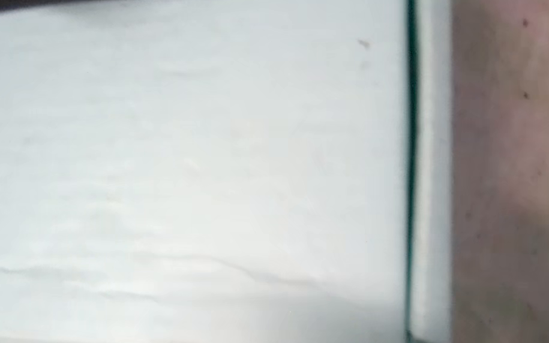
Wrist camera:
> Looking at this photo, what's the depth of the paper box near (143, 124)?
3.8 in.
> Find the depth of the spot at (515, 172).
4.0 in.
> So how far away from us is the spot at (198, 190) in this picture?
3.5 in.
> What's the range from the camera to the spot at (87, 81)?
4.1 in.
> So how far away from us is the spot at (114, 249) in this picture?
3.7 in.
